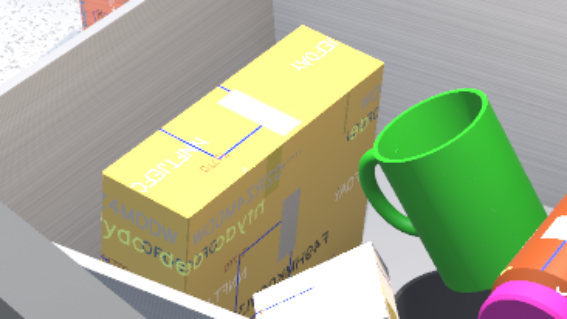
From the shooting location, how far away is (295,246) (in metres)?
1.26

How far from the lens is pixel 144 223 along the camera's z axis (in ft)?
3.79

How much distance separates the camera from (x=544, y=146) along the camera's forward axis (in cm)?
135.7

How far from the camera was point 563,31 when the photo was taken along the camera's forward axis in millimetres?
1300

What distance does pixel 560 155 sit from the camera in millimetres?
1353

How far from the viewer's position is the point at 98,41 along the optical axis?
1.29m

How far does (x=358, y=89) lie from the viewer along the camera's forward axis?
124.6cm

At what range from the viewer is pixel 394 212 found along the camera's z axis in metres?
1.21

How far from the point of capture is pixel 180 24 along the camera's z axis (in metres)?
1.36
